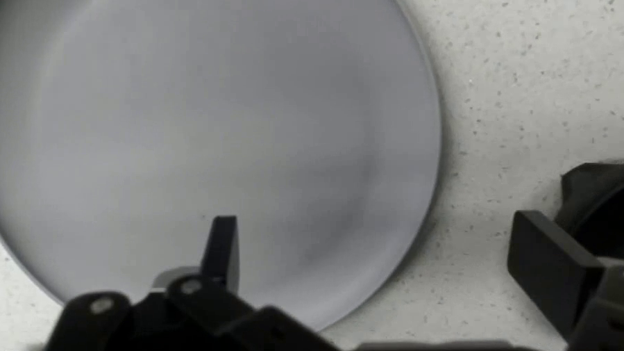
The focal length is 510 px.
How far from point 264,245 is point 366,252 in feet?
0.21

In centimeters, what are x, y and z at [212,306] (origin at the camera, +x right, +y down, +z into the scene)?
(-2.1, 2.7, 10.4)

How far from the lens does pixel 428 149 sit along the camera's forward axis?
289mm

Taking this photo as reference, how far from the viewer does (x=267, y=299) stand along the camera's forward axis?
0.32m

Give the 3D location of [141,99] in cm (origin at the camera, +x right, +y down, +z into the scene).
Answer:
(-9.6, -4.3, 28.2)

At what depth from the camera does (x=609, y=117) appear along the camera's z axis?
0.30 metres

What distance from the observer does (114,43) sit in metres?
0.27

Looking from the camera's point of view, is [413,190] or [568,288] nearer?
[568,288]

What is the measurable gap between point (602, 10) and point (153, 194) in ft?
0.89

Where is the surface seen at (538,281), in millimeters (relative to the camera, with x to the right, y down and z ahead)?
(64, 30, 148)

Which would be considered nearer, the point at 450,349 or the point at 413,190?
the point at 450,349

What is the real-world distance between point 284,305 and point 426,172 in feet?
0.40

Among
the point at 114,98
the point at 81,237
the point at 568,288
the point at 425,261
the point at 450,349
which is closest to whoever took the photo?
the point at 450,349

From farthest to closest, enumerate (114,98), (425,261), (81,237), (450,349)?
1. (425,261)
2. (81,237)
3. (114,98)
4. (450,349)

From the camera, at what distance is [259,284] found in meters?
0.32

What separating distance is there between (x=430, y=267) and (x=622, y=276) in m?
0.21

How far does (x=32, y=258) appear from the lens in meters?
0.30

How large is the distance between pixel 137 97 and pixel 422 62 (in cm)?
15.8

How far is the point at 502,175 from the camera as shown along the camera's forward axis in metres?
0.31

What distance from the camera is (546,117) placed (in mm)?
300

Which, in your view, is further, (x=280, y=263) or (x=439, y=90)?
(x=280, y=263)

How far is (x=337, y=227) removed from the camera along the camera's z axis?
1.019 ft

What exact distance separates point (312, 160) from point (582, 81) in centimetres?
15.8
